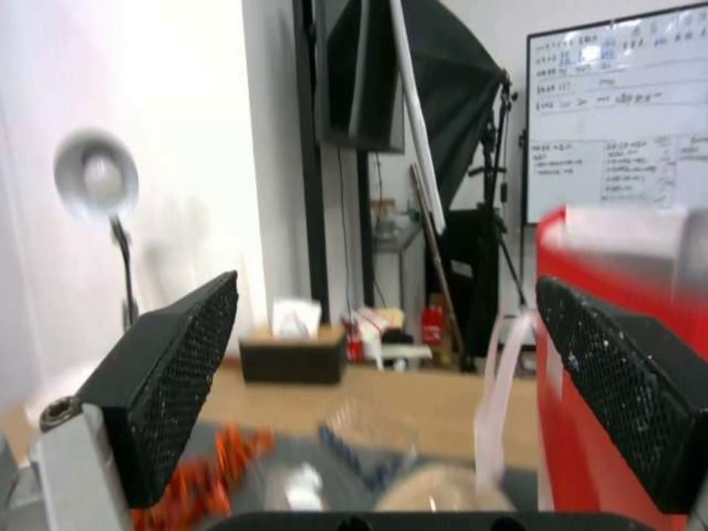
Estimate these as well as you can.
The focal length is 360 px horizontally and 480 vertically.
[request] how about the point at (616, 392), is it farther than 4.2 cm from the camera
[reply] yes
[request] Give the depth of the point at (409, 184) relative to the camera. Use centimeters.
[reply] 285.7 cm
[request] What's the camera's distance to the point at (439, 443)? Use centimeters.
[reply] 60.3 cm
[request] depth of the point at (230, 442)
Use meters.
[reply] 0.569 m
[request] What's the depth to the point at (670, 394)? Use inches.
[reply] 2.8 in
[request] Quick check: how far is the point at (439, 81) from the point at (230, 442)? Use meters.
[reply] 1.035 m
